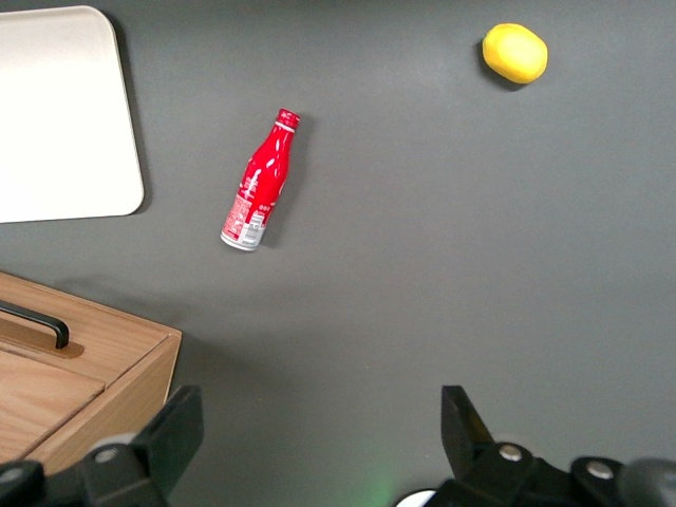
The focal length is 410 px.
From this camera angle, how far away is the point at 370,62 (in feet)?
1.692

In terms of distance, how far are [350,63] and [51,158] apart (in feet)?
1.423

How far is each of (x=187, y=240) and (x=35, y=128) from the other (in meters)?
0.254

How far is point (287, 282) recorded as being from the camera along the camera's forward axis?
590 millimetres

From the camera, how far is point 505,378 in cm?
60.6

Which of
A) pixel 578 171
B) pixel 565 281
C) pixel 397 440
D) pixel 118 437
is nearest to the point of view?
pixel 118 437

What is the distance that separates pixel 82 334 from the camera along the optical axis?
1.728 ft

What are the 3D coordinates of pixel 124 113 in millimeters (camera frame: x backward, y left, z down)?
(-544, 295, -190)

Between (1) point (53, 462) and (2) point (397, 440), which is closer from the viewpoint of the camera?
(1) point (53, 462)

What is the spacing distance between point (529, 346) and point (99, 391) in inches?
22.07

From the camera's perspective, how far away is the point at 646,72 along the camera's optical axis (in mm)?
500

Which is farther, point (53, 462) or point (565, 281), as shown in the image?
point (565, 281)

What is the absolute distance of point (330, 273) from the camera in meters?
0.583

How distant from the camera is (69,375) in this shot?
448 millimetres

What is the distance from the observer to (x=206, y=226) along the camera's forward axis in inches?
22.71

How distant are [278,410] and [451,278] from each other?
33.8 centimetres

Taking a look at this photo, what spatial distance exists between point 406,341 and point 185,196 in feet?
1.242

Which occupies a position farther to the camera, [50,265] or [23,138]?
[50,265]

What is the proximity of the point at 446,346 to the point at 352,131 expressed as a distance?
1.102ft

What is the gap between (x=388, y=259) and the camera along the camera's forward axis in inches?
22.58

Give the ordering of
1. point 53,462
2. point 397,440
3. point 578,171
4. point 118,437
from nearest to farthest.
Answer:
point 53,462 → point 118,437 → point 578,171 → point 397,440

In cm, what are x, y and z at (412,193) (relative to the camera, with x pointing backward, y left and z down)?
(-55.1, -9.4, -8.1)

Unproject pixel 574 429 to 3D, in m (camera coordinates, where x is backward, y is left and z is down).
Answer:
(-0.619, -0.355, 0.270)
